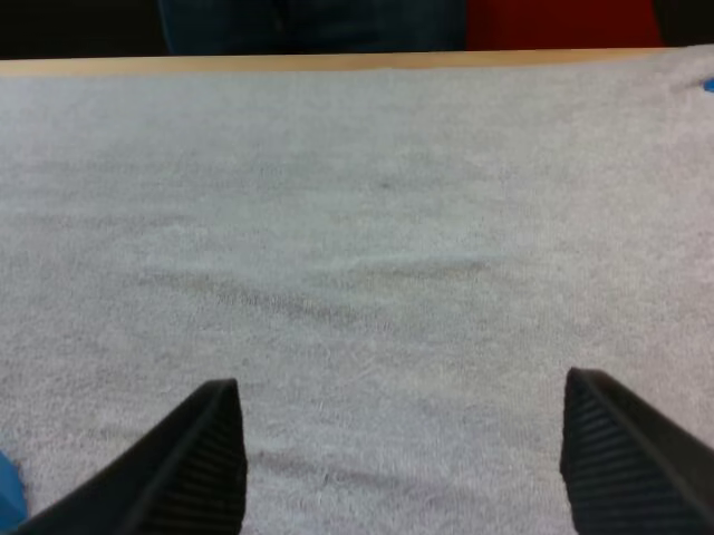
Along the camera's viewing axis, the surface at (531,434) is 37.2 centimeters out.
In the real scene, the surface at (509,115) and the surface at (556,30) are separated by 50.6 centimeters, point to point.
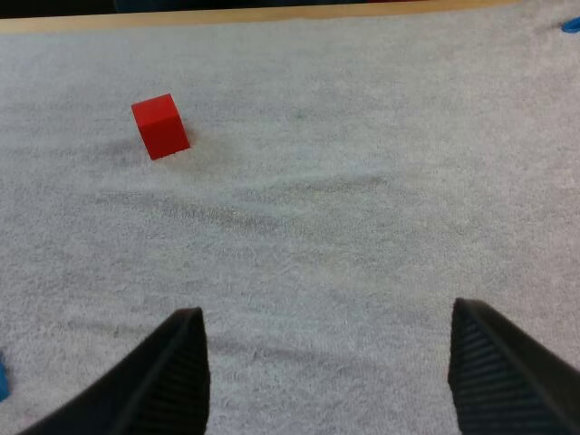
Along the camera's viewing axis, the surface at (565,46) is 55.8 centimeters out.
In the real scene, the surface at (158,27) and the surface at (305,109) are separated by 29.3 centimeters, point to point.
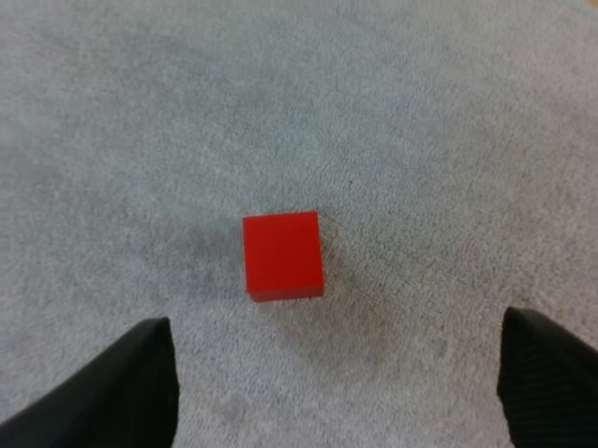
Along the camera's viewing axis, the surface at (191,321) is 31.6 centimeters out.
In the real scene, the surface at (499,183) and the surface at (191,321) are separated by 19.4 centimeters, point to point.
